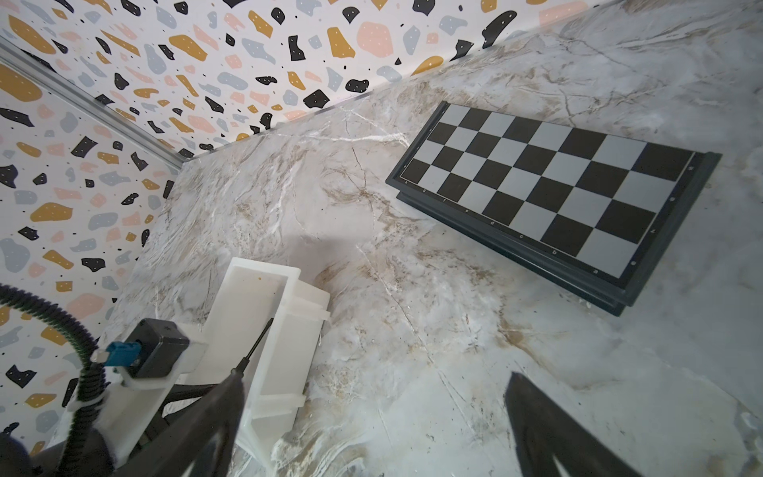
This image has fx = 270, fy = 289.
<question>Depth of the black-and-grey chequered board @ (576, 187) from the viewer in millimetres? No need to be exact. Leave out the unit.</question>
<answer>228</answer>
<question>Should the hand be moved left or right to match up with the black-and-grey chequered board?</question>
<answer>right</answer>
